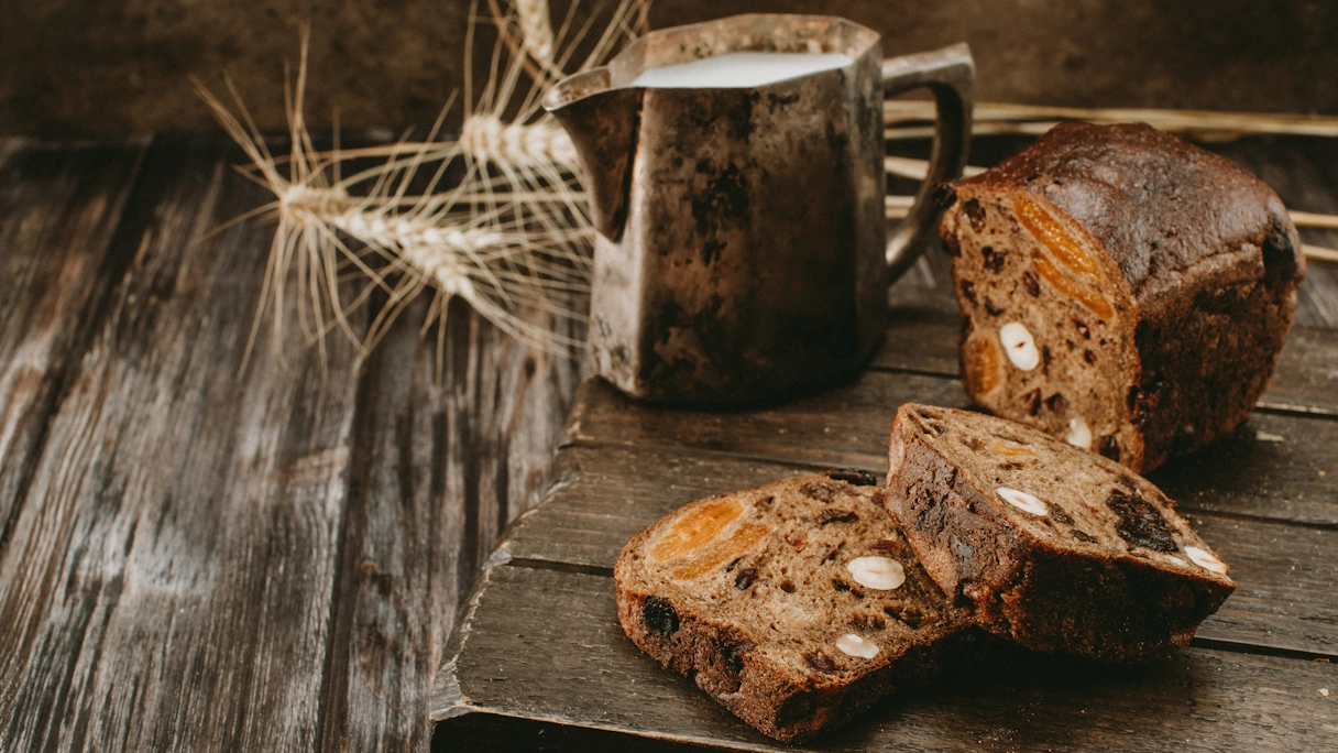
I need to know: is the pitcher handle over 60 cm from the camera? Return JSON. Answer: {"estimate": false}
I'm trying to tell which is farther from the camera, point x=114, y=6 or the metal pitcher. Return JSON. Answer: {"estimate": "point x=114, y=6"}
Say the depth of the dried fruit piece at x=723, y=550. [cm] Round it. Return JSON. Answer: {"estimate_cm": 38}
